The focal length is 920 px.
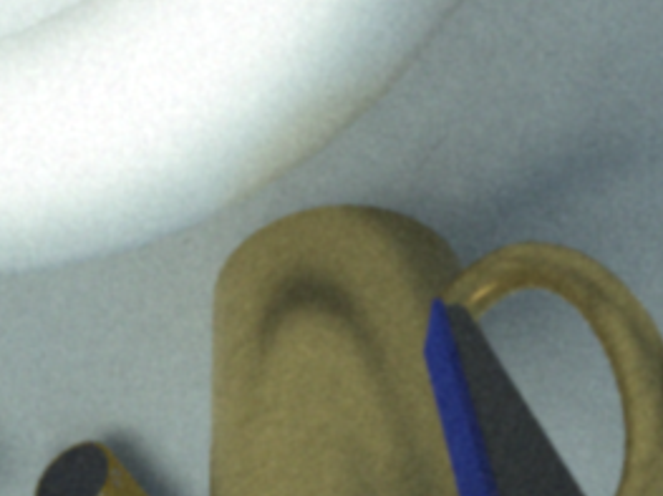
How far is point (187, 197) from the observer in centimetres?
20.0

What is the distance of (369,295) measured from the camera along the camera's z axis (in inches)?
7.87

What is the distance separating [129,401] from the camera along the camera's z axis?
0.263 m

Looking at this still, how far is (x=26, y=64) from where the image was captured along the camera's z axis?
0.182m

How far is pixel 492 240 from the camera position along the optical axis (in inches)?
9.23

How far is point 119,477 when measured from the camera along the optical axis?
26.3 centimetres
